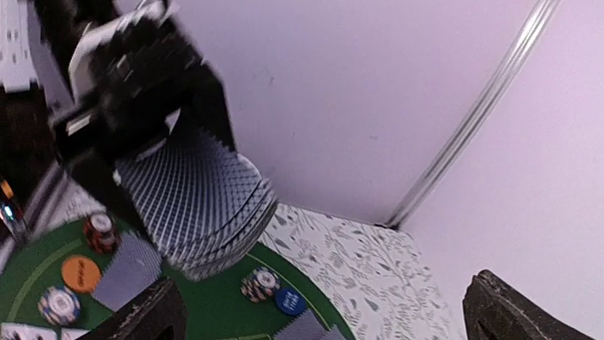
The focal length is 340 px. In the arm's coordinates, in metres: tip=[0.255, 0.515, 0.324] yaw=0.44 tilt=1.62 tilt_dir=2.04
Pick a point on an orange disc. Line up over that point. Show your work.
Orange disc: pixel (81, 272)
Spot straight below the gripper: below the image
Error right in the image ≈ -0.157 m
Error up in the image ≈ 0.147 m
Image right, in the arm's axes = (cos(yaw), sin(yaw)) = (cos(0.44), sin(0.44)) = (0.905, 0.426)
Image up, in the arm's axes = (-sin(yaw), cos(yaw)) = (-0.426, 0.905)
Move = error right × image right + error up × image up = -0.157 × (0.905, 0.426) + 0.147 × (-0.426, 0.905) = (-0.205, 0.066) m
Goal = tip + move = (0.255, 0.515) + (-0.205, 0.066) = (0.050, 0.581) m
Length of the move = √((-0.205)² + 0.066²) = 0.215 m
Lined up already (within 0.02 m)? 0.215 ≥ 0.02, so no
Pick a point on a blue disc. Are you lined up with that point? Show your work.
Blue disc: pixel (289, 300)
Spot straight below the gripper: below the image
Error right in the image ≈ 0.108 m
Error up in the image ≈ 0.246 m
Image right, in the arm's axes = (cos(yaw), sin(yaw)) = (cos(0.44), sin(0.44)) = (0.905, 0.426)
Image up, in the arm's axes = (-sin(yaw), cos(yaw)) = (-0.426, 0.905)
Move = error right × image right + error up × image up = 0.108 × (0.905, 0.426) + 0.246 × (-0.426, 0.905) = (-0.007, 0.269) m
Goal = tip + move = (0.255, 0.515) + (-0.007, 0.269) = (0.248, 0.784) m
Length of the move = √((-0.007)² + 0.269²) = 0.269 m
Lined up (within 0.02 m)? 0.269 ≥ 0.02, so no
